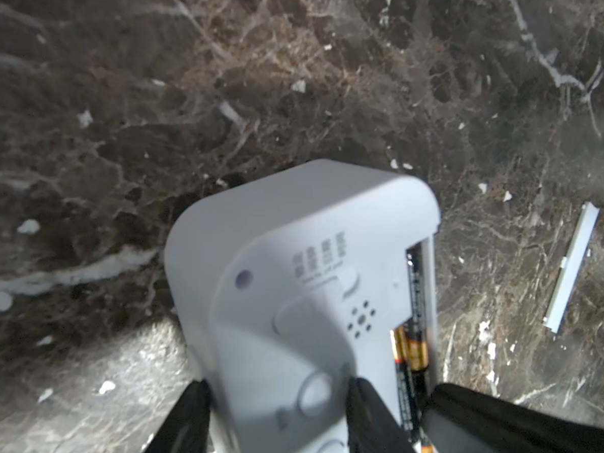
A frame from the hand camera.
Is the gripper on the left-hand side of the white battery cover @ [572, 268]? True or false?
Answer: True
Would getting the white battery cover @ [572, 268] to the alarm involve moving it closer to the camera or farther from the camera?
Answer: Closer
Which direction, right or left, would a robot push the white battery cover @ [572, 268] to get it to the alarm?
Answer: Left
